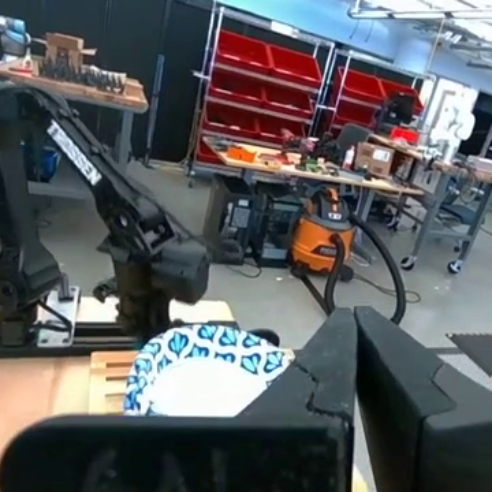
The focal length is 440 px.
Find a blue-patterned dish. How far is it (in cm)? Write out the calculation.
Position in the image: (193, 346)
Edge pixels: (196, 324), (210, 396)
Apparent span = sqrt((210 - 196)**2 + (396 - 324)**2) = 73 px
Physical span ~ 8.1 cm
Distance from the camera = focal length * physical span / apparent span = 440 * 8.1 / 73 = 48.8 cm
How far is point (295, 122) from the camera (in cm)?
475.2
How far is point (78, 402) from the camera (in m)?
0.65
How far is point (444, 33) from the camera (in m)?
5.40
